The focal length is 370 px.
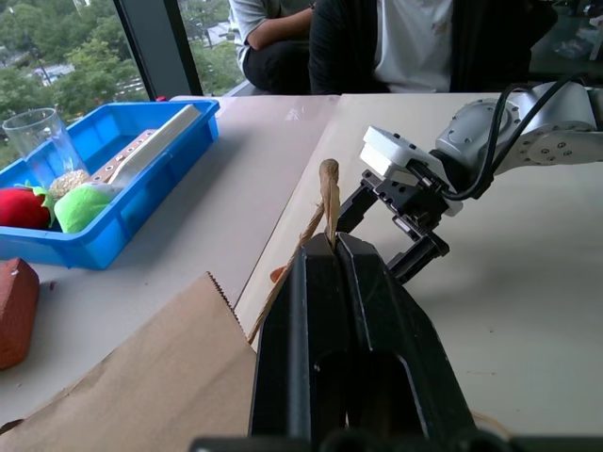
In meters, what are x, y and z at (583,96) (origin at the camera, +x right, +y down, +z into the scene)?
(0.201, -0.094, 0.262)

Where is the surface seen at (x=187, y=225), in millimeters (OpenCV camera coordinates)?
(-133, -4, 440)

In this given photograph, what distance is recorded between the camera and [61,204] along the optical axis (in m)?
0.405

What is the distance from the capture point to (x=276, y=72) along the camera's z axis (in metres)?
1.056

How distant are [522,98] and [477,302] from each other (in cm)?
16.2

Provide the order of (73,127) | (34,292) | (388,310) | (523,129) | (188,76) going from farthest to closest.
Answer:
(188,76) > (73,127) > (34,292) > (523,129) > (388,310)

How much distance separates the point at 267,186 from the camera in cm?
48.0

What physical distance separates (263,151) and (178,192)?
139 millimetres

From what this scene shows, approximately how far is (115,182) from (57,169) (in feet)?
0.295

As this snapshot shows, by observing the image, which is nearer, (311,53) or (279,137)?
(279,137)

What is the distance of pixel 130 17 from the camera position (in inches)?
41.45

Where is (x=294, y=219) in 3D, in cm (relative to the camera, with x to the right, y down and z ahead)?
(-0.7, -1.0, 42.2)

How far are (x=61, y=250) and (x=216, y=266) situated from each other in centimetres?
15.5

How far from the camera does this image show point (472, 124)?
0.938 feet

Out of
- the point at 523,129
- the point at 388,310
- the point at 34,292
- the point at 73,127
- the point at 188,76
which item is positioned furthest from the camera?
the point at 188,76

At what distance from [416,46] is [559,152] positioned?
662mm

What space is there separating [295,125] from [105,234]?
34.3cm

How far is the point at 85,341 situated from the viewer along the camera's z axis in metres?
0.330

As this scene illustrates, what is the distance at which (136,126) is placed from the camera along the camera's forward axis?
0.631 meters

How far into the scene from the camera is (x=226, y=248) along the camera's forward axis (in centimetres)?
40.1

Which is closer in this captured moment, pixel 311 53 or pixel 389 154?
pixel 389 154

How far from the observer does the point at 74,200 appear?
0.404 meters
